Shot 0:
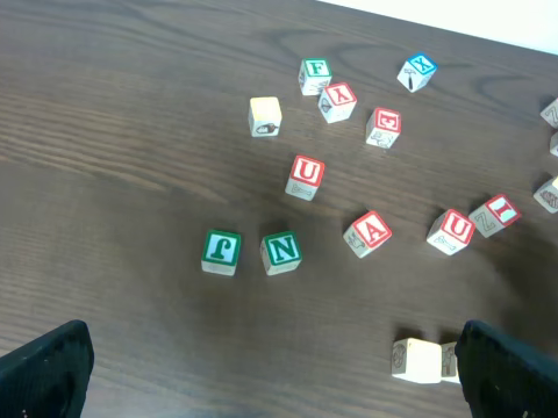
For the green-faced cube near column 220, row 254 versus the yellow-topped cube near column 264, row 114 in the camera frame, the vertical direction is down.
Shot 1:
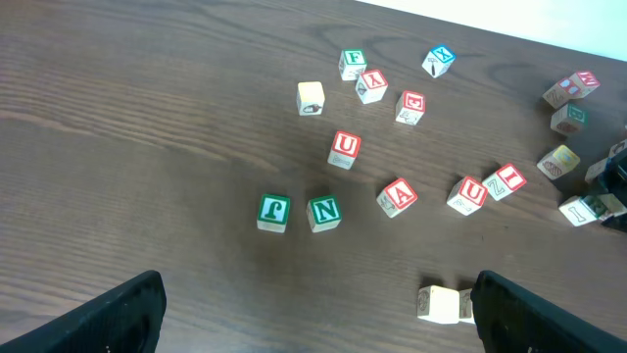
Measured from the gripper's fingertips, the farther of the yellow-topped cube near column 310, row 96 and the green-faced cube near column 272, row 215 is the yellow-topped cube.
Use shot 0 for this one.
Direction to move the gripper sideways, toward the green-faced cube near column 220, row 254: left.
